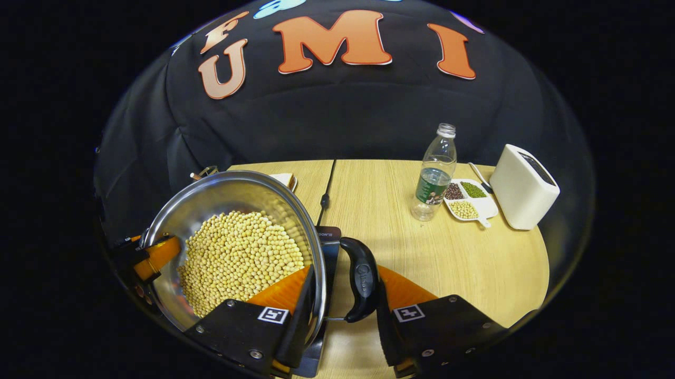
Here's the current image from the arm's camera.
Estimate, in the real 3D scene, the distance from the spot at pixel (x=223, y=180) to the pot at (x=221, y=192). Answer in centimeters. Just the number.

2.2

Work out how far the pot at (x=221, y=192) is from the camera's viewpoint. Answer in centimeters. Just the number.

20.5

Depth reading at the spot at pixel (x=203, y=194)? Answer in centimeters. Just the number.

19.9

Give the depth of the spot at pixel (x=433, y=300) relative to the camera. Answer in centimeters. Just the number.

6.6

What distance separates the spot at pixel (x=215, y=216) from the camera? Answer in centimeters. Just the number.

21.8

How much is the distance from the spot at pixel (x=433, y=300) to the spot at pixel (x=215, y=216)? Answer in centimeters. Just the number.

27.9

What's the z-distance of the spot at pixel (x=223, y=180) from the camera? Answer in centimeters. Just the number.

19.5

